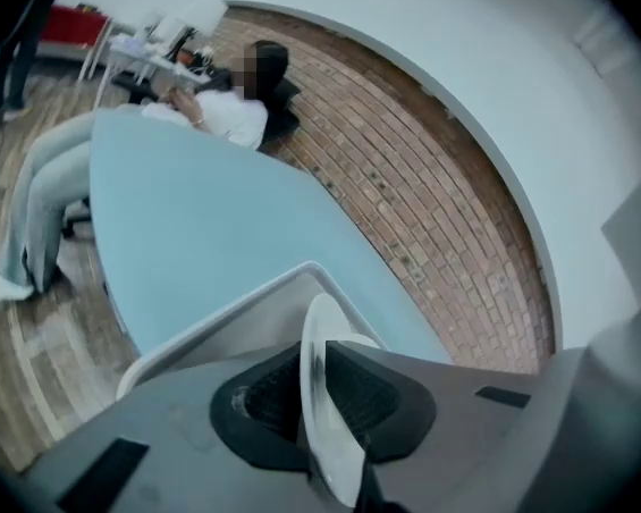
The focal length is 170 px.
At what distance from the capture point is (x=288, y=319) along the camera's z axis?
0.154 meters

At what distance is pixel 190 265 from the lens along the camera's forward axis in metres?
0.123

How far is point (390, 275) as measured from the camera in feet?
2.384

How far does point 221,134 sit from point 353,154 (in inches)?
23.08

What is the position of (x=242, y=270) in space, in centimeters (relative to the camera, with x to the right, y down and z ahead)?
(-7.9, 1.4, 16.4)

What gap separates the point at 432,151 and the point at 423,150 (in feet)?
0.139

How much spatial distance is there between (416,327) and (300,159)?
936 millimetres

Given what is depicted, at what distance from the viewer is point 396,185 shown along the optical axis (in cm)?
71.7

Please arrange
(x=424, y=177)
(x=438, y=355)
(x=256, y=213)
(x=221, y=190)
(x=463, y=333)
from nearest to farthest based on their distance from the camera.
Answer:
(x=221, y=190)
(x=256, y=213)
(x=438, y=355)
(x=424, y=177)
(x=463, y=333)

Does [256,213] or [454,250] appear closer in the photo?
[256,213]

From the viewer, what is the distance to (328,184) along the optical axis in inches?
32.11

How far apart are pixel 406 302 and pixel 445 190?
0.530m

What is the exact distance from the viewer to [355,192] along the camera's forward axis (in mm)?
784

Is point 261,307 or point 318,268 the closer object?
point 261,307

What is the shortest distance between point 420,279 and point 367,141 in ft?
2.340

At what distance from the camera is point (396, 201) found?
0.733 meters

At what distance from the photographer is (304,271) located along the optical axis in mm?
210

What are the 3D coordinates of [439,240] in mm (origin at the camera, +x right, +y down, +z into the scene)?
(552, -77, 705)

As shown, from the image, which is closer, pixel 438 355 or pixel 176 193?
pixel 176 193

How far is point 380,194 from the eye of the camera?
0.749 metres

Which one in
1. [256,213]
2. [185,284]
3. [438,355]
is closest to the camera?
[185,284]

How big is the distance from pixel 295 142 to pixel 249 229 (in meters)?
0.838

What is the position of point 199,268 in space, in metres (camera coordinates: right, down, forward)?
(-0.104, 0.010, 0.128)
